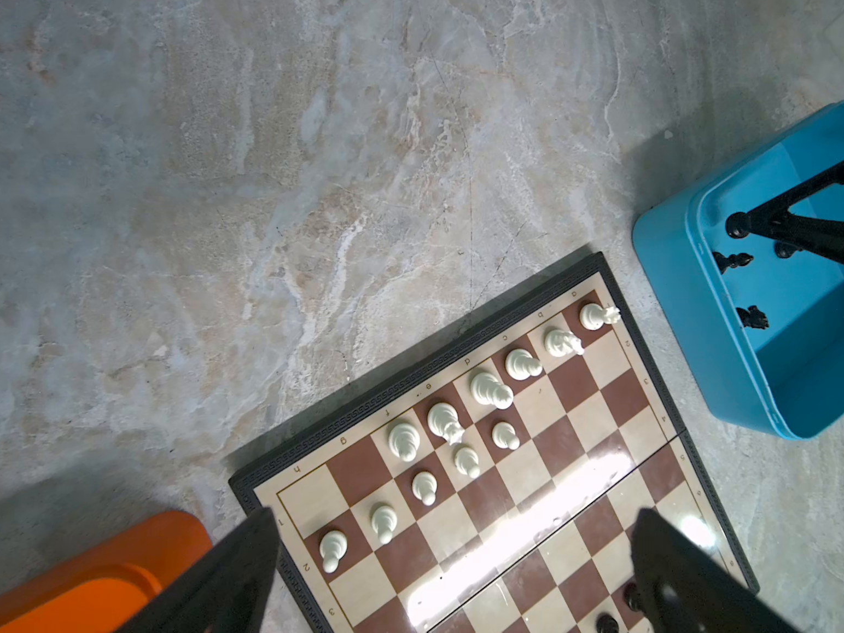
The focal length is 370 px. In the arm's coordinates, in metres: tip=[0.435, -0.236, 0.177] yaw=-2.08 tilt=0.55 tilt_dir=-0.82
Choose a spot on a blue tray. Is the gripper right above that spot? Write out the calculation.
Blue tray: at (780, 378)
Where the gripper would land: (407, 410)
Offset right in the picture ≈ 0.328 m
Offset up in the picture ≈ 0.009 m
Picture right, in the arm's axes = (cos(yaw), sin(yaw)) = (cos(-2.08), sin(-2.08)) = (-0.487, -0.873)
Picture up, in the arm's axes = (-sin(yaw), cos(yaw)) = (0.873, -0.487)
Move = offset right · picture right + offset up · picture up = 0.328 · (-0.487, -0.873) + 0.009 · (0.873, -0.487) = (-0.152, -0.291) m
Target = tip + move = (0.435, -0.236) + (-0.152, -0.291) = (0.283, -0.527) m
Distance to move = √((-0.152)² + (-0.291)²) = 0.328 m
Lined up (within 0.02 m)? 0.328 ≥ 0.02, so no
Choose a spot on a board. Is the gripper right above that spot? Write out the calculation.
Board: at (511, 556)
Where the gripper would land: (407, 410)
Offset right in the picture ≈ 0.071 m
Offset up in the picture ≈ -0.097 m
Picture right, in the arm's axes = (cos(yaw), sin(yaw)) = (cos(-2.08), sin(-2.08)) = (-0.487, -0.873)
Picture up, in the arm's axes = (-sin(yaw), cos(yaw)) = (0.873, -0.487)
Move = offset right · picture right + offset up · picture up = 0.071 · (-0.487, -0.873) + (-0.097) · (0.873, -0.487) = (-0.119, -0.015) m
Target = tip + move = (0.435, -0.236) + (-0.119, -0.015) = (0.316, -0.251) m
Distance to move = √((-0.119)² + (-0.015)²) = 0.120 m
Lined up (within 0.02 m)? 0.120 ≥ 0.02, so no
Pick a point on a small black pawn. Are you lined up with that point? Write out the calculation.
Small black pawn: at (755, 319)
Where the gripper would land: (407, 410)
Offset right in the picture ≈ 0.271 m
Offset up in the picture ≈ 0.056 m
Picture right, in the arm's axes = (cos(yaw), sin(yaw)) = (cos(-2.08), sin(-2.08)) = (-0.487, -0.873)
Picture up, in the arm's axes = (-sin(yaw), cos(yaw)) = (0.873, -0.487)
Move = offset right · picture right + offset up · picture up = 0.271 · (-0.487, -0.873) + 0.056 · (0.873, -0.487) = (-0.083, -0.264) m
Target = tip + move = (0.435, -0.236) + (-0.083, -0.264) = (0.352, -0.500) m
Distance to move = √((-0.083)² + (-0.264)²) = 0.277 m
Lined up (within 0.02 m)? 0.277 ≥ 0.02, so no
